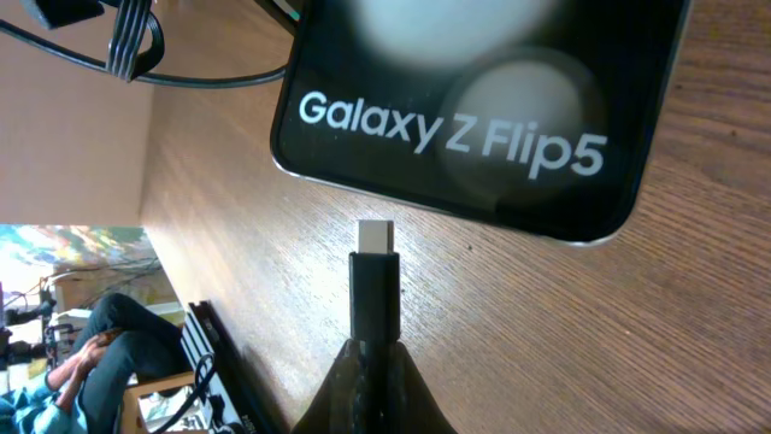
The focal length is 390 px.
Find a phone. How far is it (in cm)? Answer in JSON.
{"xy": [470, 109], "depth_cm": 7.2}
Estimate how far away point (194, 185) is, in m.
0.503
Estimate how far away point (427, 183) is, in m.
0.074
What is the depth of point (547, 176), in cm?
6.7
